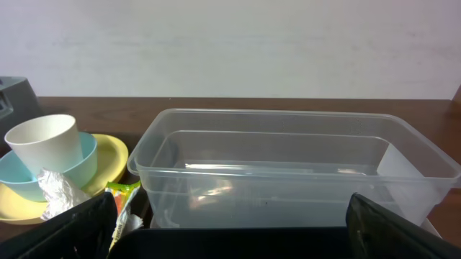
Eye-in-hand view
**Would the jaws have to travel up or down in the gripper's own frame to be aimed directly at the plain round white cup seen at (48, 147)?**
Down

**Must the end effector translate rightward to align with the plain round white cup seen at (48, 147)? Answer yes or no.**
No

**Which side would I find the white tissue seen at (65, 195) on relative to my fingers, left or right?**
Left

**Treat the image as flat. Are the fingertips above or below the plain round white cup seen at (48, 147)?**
Below

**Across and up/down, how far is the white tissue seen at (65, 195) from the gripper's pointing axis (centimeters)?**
Left 17.6 cm, down 9.7 cm

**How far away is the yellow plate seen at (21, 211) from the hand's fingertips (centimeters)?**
33.2 cm

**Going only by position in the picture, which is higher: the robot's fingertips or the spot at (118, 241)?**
The robot's fingertips

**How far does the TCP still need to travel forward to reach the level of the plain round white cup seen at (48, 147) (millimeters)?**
174 mm

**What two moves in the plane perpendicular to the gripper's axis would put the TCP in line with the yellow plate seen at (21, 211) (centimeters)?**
Left 26.0 cm, down 14.5 cm

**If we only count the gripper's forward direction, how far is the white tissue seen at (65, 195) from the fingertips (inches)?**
4.8 in

